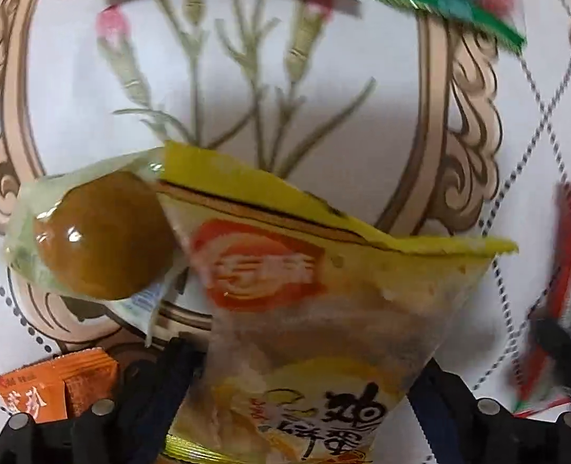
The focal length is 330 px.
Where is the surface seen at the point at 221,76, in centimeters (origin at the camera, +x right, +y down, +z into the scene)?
(-1.8, -4.3, 8.1)

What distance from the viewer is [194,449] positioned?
0.10 m

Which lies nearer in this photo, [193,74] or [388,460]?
[193,74]

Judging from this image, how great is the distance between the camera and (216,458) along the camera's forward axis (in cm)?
9.6

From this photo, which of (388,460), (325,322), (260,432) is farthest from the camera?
(388,460)

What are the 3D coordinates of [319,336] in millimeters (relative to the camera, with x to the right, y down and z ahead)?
(7, 23, 69)

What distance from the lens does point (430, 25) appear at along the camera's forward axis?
8.7cm

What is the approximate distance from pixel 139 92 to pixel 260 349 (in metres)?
0.07

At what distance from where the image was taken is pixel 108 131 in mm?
78

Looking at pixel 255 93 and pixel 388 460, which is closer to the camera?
pixel 255 93

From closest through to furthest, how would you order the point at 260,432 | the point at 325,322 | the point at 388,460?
the point at 325,322
the point at 260,432
the point at 388,460

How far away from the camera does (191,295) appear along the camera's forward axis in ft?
0.30

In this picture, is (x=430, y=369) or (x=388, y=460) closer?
(x=430, y=369)

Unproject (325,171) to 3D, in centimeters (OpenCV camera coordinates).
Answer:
(1.1, -1.7, 9.2)

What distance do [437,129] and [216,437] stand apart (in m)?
0.13

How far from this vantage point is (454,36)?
0.293 ft

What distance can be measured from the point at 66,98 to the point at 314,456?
0.14m

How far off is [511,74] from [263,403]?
148 millimetres

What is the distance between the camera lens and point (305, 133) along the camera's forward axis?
0.09m

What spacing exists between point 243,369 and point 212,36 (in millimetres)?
90

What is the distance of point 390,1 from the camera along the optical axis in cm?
8.3

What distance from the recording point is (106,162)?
79mm

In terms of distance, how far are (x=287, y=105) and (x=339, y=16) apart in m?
0.04
